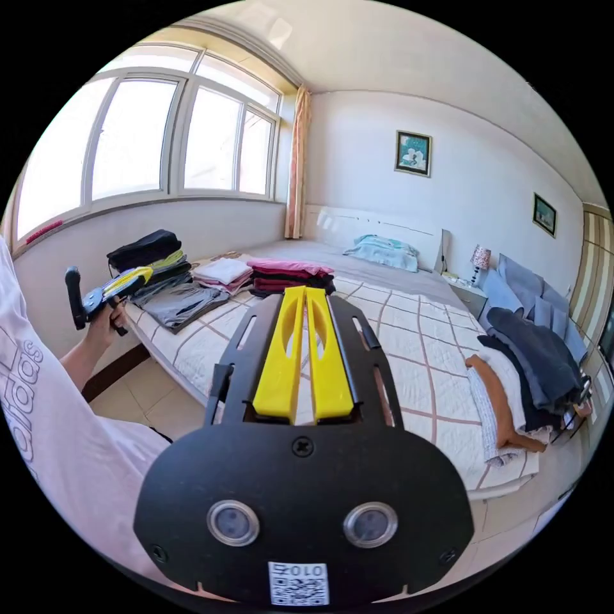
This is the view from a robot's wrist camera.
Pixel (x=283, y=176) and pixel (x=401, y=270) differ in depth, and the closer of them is pixel (x=401, y=270).
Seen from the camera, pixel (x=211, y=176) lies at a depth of 5.0 feet.
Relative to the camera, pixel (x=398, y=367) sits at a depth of 2.0 feet.
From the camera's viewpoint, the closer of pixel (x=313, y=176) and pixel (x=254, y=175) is pixel (x=254, y=175).
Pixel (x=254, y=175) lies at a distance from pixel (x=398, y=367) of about 9.6 feet.
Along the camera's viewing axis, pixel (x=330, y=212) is 8.6 feet out.
